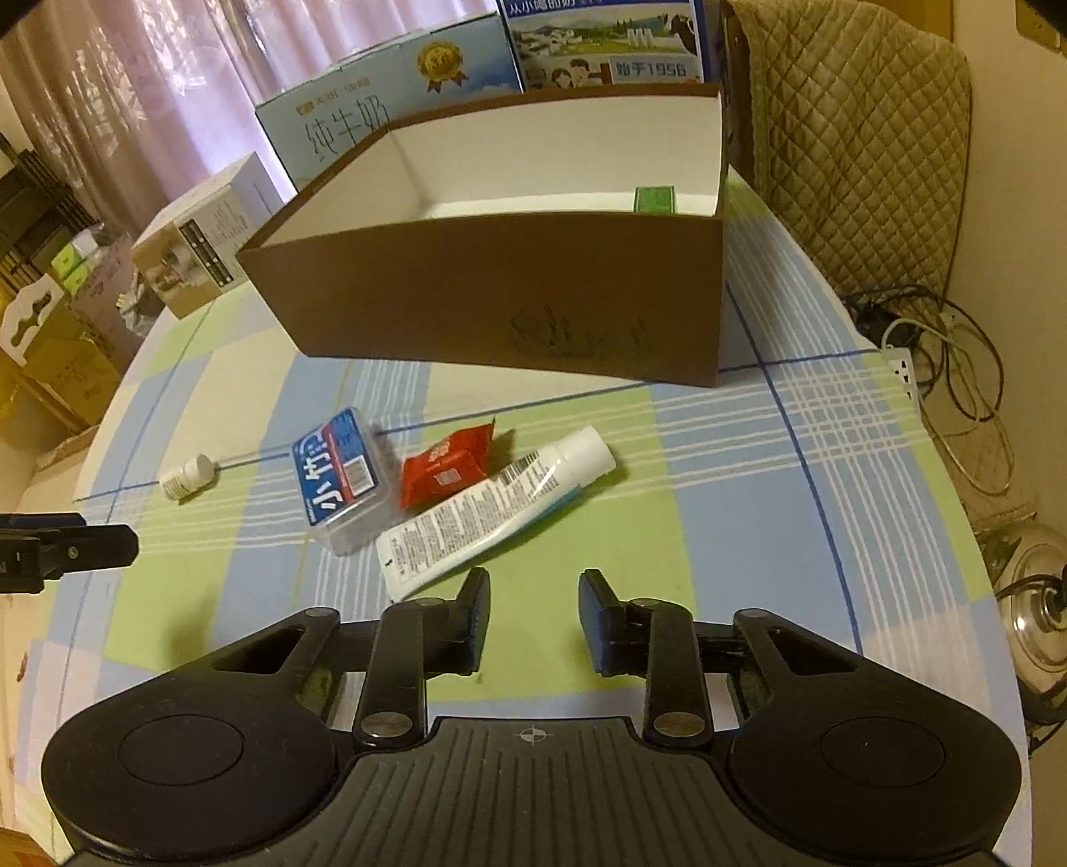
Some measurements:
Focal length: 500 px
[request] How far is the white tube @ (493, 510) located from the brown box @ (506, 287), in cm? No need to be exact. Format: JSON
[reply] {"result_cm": 12}
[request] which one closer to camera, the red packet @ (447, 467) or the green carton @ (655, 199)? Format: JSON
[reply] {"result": "red packet"}
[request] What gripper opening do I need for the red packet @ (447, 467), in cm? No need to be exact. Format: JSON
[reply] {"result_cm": 3}
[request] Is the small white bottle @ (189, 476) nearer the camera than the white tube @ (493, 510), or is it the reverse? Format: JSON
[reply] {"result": "white tube"}
